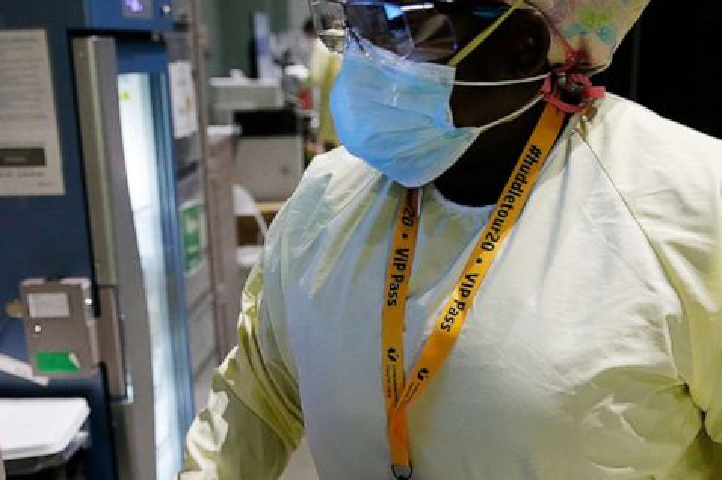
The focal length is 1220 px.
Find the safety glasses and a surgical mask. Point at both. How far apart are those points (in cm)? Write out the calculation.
Safety glasses: at (399, 23), depth ≈ 106.8 cm
Surgical mask: at (405, 113), depth ≈ 110.0 cm
Difference in the image plane ≈ 7.2 cm
Depth difference = 110.0 - 106.8 = 3.2 cm
Distance = √(difference in the image plane² + depth difference²) = √(7.2² + 3.2²) = 7.9 cm
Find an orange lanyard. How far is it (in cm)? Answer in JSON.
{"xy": [458, 298], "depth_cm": 107.3}
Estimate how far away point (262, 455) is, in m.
1.339
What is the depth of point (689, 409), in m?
1.072
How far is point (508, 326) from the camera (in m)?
1.045
